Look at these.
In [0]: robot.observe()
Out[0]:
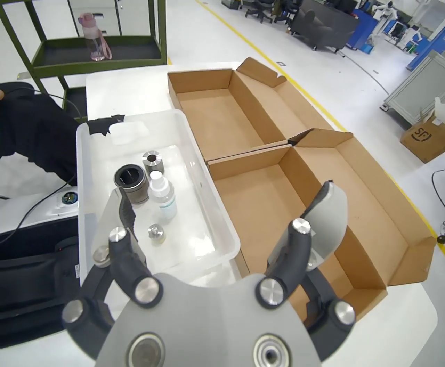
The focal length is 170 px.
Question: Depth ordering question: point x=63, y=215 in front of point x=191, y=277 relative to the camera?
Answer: no

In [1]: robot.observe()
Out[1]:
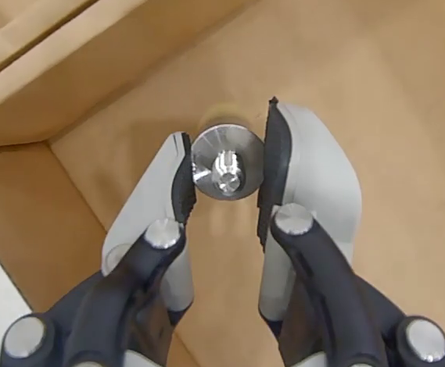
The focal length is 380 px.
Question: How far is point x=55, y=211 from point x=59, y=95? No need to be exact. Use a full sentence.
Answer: Measured point to point, point x=55, y=211 and point x=59, y=95 are 2 inches apart.

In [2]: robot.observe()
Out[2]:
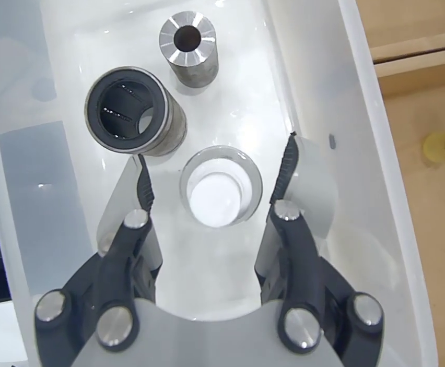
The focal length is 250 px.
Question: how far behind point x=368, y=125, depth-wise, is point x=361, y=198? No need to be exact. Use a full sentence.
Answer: Measured from the camera, point x=361, y=198 sits behind point x=368, y=125 by 1 inch.

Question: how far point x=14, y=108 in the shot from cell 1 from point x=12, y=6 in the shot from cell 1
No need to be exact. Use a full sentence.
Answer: The segment joining point x=14, y=108 in the shot from cell 1 and point x=12, y=6 in the shot from cell 1 has a length of 3 inches.

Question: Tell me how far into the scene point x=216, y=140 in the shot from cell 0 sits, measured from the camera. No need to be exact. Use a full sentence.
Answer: The range from the camera to point x=216, y=140 in the shot from cell 0 is 17 inches.

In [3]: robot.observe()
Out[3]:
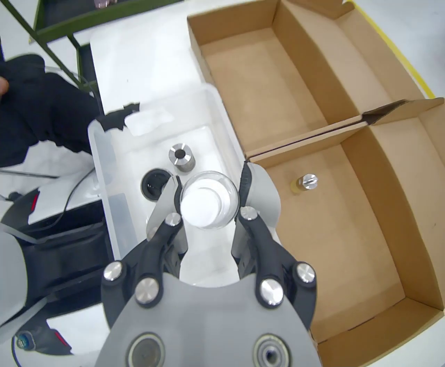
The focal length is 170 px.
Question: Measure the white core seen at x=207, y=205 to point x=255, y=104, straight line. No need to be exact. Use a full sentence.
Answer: Measured in 3D, the distance from the white core seen at x=207, y=205 to point x=255, y=104 is 12 inches.

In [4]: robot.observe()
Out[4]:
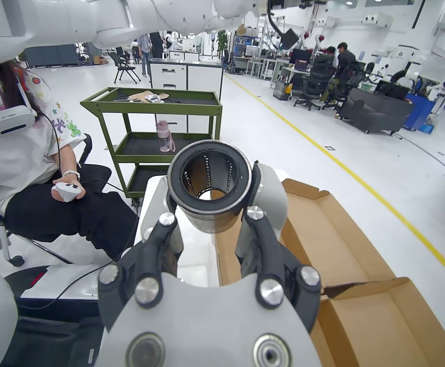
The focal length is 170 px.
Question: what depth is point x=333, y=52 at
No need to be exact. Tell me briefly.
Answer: Point x=333, y=52 sits 115 inches from the camera.

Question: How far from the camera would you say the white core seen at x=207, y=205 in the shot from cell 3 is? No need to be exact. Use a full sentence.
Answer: The z-distance from the camera to the white core seen at x=207, y=205 in the shot from cell 3 is 4 inches.

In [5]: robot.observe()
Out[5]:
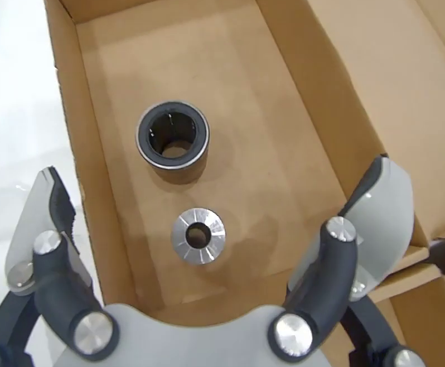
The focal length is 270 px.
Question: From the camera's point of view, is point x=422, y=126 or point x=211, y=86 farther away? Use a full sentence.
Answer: Of point x=211, y=86 and point x=422, y=126, the more remote from the camera is point x=211, y=86.

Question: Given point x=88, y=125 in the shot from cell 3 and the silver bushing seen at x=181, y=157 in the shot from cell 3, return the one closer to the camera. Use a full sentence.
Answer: From the camera's viewpoint, the closer of point x=88, y=125 in the shot from cell 3 and the silver bushing seen at x=181, y=157 in the shot from cell 3 is the silver bushing seen at x=181, y=157 in the shot from cell 3.

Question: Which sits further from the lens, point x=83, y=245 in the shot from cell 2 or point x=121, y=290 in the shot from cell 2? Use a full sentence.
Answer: As for point x=121, y=290 in the shot from cell 2 and point x=83, y=245 in the shot from cell 2, the farther away is point x=83, y=245 in the shot from cell 2.

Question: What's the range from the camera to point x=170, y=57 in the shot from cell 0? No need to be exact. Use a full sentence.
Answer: The camera sees point x=170, y=57 in the shot from cell 0 at a depth of 66 inches.

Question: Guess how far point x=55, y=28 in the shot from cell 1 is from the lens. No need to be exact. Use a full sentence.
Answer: Point x=55, y=28 in the shot from cell 1 is at a depth of 4 inches.

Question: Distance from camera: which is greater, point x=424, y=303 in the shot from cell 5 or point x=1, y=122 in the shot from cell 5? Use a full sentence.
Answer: Given point x=424, y=303 in the shot from cell 5 and point x=1, y=122 in the shot from cell 5, the farther one from the lens is point x=1, y=122 in the shot from cell 5.

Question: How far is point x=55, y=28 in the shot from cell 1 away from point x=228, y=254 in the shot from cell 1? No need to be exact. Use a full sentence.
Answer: The real-world distance between point x=55, y=28 in the shot from cell 1 and point x=228, y=254 in the shot from cell 1 is approximately 5 inches.

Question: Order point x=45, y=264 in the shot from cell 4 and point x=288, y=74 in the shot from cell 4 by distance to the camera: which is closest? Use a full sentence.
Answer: Looking at point x=45, y=264 in the shot from cell 4 and point x=288, y=74 in the shot from cell 4, what sits nearer the lens is point x=45, y=264 in the shot from cell 4.

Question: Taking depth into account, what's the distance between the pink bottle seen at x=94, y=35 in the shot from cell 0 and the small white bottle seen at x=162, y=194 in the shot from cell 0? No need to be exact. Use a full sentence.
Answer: The actual distance between the pink bottle seen at x=94, y=35 in the shot from cell 0 and the small white bottle seen at x=162, y=194 in the shot from cell 0 is close to 41 inches.

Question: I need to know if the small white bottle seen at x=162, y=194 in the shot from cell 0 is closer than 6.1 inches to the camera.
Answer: no

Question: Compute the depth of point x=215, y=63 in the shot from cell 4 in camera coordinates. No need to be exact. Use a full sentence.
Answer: The z-distance from the camera to point x=215, y=63 in the shot from cell 4 is 61 inches.

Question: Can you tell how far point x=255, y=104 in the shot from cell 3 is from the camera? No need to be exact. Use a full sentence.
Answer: Along the camera's viewing axis, point x=255, y=104 in the shot from cell 3 is 13 inches out.

